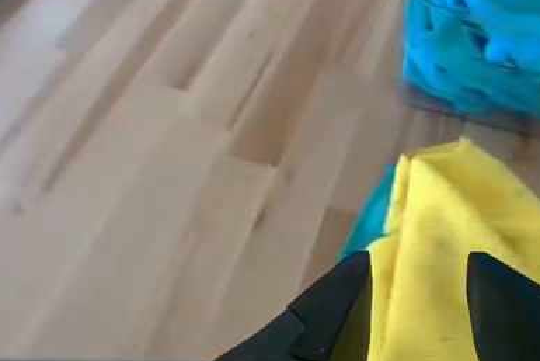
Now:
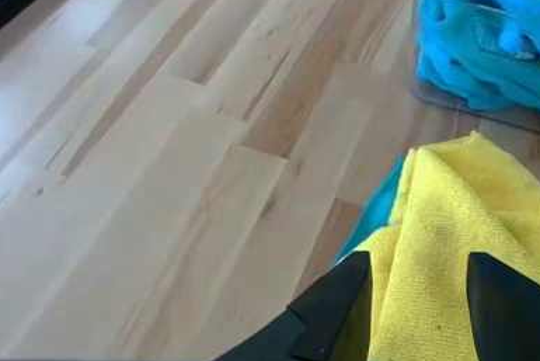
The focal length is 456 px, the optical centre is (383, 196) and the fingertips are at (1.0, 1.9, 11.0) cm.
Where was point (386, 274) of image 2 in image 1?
[388, 286]
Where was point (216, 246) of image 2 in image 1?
[211, 259]
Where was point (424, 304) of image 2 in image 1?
[427, 316]
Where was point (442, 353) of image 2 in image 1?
out of view
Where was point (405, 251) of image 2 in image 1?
[406, 264]
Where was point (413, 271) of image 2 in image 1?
[415, 285]
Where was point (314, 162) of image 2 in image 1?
[305, 170]
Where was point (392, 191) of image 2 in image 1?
[385, 199]
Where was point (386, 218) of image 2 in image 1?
[381, 226]
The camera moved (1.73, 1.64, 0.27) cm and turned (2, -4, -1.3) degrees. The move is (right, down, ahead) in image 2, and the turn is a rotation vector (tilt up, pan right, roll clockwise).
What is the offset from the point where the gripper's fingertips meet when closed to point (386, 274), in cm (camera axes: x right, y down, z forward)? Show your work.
Match in image 1: (388, 286)
Lens distortion: small
Corrected for the turn = (388, 286) rotated by (-2, 4, 1.3) degrees = (418, 303)
Disparity in x = 418 − 386 = 32 px
Pixels from centre = 418 − 383 = 35 px
Depth = (focal length × move right − pixels from centre × move ahead) / disparity = (456 × 1.73 − 35 × 0.27) / 32 = (788.88 − 9.45) / 32 = 779.43 / 32 = 24.4 cm
Right of the camera = (x − centre x) × depth / focal length = (386 − 383) × 24.4 / 456 = 0.2 cm
Down from the camera = (y − centre y) × depth / focal length = (274 − 196) × 24.4 / 456 = 4.2 cm
From the fingertips = (right, down, depth) − fingertips = (0.2, 4.2, 24.4) − (1.0, 1.9, 11.0) = (-0.8, 2.3, 13.4) cm
Between the fingers? no
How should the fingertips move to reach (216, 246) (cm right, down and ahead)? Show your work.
Match in image 1: (211, 259)
Lens distortion: small
Corrected for the turn = (211, 259) rotated by (-2, 4, 1.3) degrees = (244, 270)
Disparity in x = 244 − 216 = 28 px
Pixels from centre = 244 − 383 = -139 px
Depth = (focal length × move right − pixels from centre × move ahead) / disparity = (456 × 1.73 − (-139) × 0.27) / 28 = (788.88 − (-37.53)) / 28 = 826.41 / 28 = 29.5 cm
Right of the camera = (x − centre x) × depth / focal length = (216 − 383) × 29.5 / 456 = -10.8 cm
Down from the camera = (y − centre y) × depth / focal length = (246 − 196) × 29.5 / 456 = 3.2 cm
From the fingertips = (right, down, depth) − fingertips = (-10.8, 3.2, 29.5) − (1.0, 1.9, 11.0) = (-11.8, 1.3, 18.5) cm
Between the fingers? no
